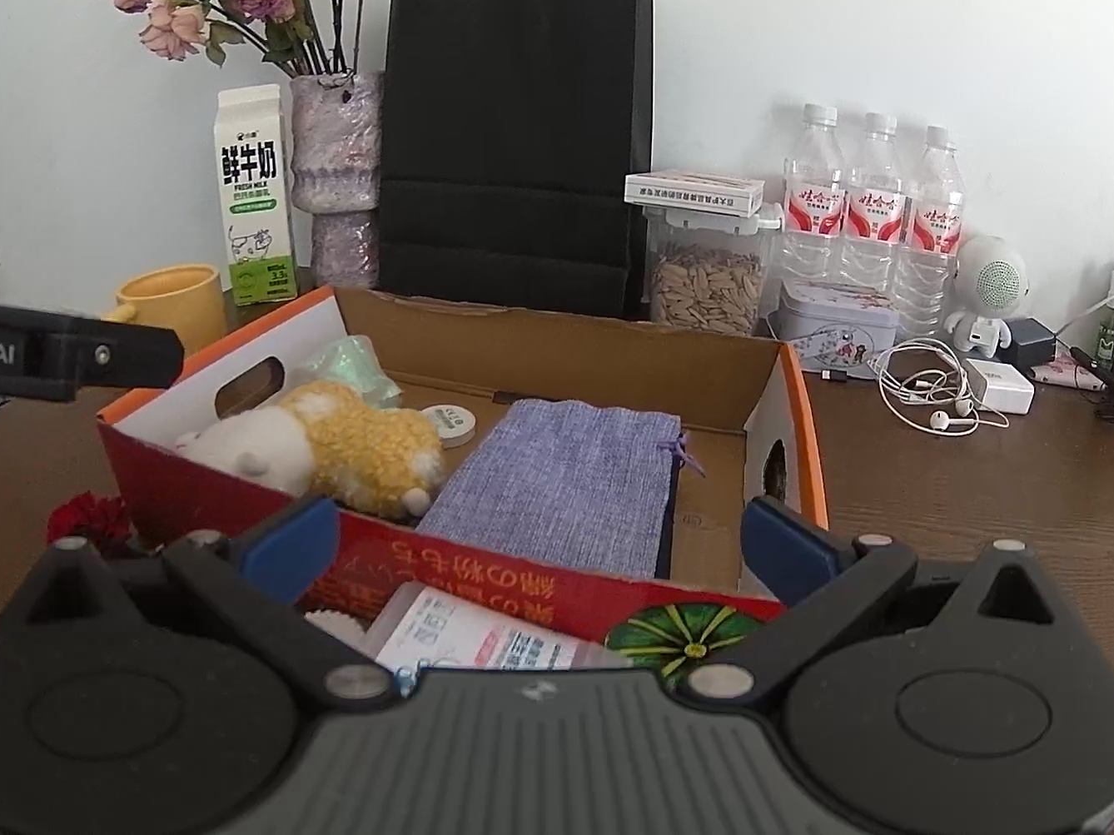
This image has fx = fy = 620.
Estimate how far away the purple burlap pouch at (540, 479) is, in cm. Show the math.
True span ≈ 9.6 cm
Endpoints: (459, 468), (671, 499)
Span in the image = sqrt((671 - 459)^2 + (499 - 468)^2) = 214 px
Distance from the camera = focal length * true span / span in the image = 620 * 9.6 / 214 = 27.8 cm
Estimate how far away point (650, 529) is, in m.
0.251
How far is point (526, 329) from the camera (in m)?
0.408
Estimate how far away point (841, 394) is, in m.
0.455
